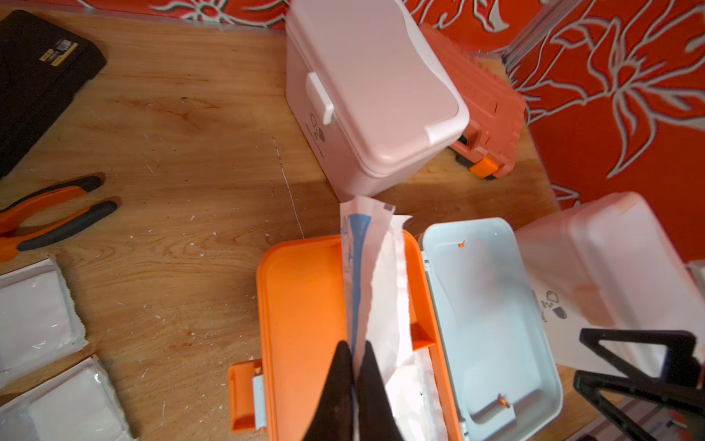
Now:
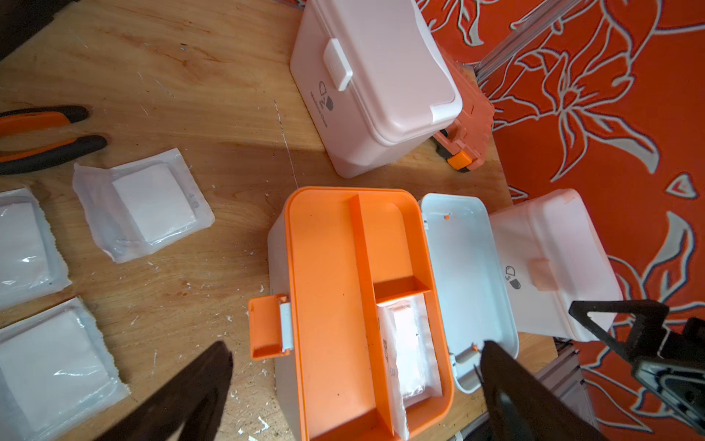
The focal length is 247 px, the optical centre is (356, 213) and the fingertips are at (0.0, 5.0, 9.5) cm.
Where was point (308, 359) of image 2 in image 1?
[286, 437]
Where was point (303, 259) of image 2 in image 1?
[280, 321]
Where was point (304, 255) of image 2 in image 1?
[281, 317]
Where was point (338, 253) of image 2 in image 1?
[321, 310]
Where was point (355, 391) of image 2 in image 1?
out of view
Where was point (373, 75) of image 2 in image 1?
[353, 107]
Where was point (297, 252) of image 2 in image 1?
[274, 314]
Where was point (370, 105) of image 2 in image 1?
[354, 139]
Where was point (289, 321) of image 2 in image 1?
[262, 396]
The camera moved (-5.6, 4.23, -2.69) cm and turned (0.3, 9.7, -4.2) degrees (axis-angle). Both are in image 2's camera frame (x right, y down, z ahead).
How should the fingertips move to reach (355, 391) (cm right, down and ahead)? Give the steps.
Match in image 1: out of view, so can't triangulate
Depth by eye ≈ 22.8 cm
Right of the camera ≈ -0.1 cm
Down from the camera ≈ 15.4 cm
From the fingertips = (right, down, depth) − fingertips = (-0.1, 15.4, 22.8) − (0.0, 5.0, 9.5) = (-0.1, 10.4, 13.3) cm
Between the fingers? no
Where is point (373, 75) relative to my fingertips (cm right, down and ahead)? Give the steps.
Match in image 1: (353, 107)
Lens distortion: small
Corrected for the turn = (353, 107) rotated by (-0.3, -9.7, 4.2) degrees = (319, 106)
Disparity in x = 319 − 373 = -54 px
Pixels from centre = 319 − 356 = -37 px
Depth = (focal length × move right − pixels from centre × move ahead) / disparity = (247 × (-5.6) − (-37) × (-2.69)) / (-54) = (-1383.2 − 99.53) / (-54) = -1482.73 / (-54) = 27.5 cm
Right of the camera ≈ 1.9 cm
Down from the camera ≈ -14.4 cm
From the fingertips = (right, down, depth) − fingertips = (1.9, -14.4, 27.5) − (0.0, 5.0, 9.5) = (1.9, -19.4, 18.0) cm
Between the fingers? no
